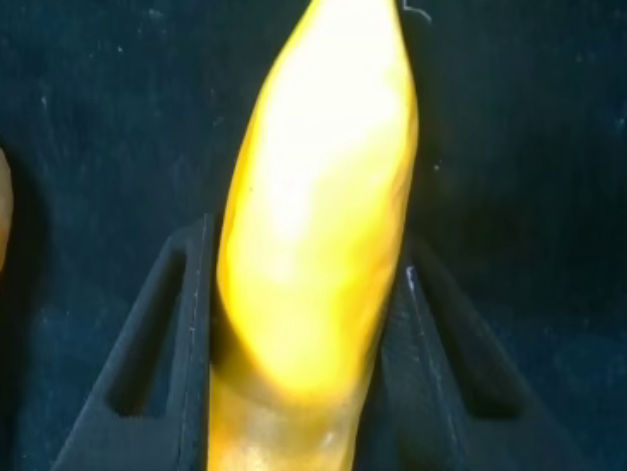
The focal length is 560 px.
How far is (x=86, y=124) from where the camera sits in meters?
0.11

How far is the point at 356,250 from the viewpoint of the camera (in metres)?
0.10

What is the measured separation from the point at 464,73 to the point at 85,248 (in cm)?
8.7

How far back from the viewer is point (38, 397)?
5.23 inches

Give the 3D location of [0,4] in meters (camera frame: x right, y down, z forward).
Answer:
(-0.059, -0.044, 0.102)

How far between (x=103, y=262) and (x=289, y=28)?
0.208ft

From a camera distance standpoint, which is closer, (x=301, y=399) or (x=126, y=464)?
(x=126, y=464)

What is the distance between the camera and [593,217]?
12.6 centimetres

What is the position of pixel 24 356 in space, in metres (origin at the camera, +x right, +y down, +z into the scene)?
(-0.071, 0.030, 0.129)

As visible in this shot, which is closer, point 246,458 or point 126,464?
point 126,464

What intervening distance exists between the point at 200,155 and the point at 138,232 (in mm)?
22

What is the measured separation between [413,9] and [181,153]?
0.05 metres

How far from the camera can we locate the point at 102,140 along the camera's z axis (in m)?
0.11

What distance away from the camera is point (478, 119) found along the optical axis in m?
0.12

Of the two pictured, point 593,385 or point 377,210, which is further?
point 593,385

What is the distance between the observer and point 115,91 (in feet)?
0.36

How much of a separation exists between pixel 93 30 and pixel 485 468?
3.93 inches

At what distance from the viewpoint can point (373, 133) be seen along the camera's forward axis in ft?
0.30

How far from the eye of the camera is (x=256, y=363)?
103 millimetres

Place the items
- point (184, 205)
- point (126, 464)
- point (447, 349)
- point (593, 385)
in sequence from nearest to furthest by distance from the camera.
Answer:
point (126, 464) < point (447, 349) < point (184, 205) < point (593, 385)

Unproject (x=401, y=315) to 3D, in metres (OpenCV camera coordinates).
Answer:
(0.016, 0.015, 0.105)

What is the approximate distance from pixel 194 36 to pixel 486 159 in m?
0.06

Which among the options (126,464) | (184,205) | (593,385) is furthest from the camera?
(593,385)
